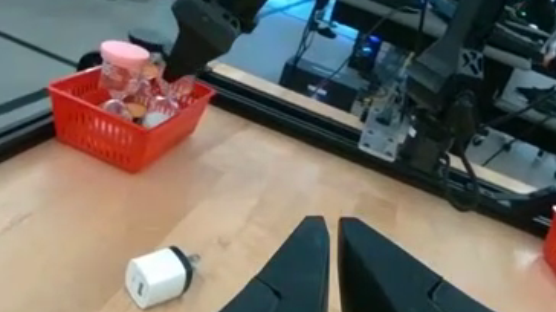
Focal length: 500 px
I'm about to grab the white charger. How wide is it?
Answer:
The breadth of the white charger is about 4.6 cm.
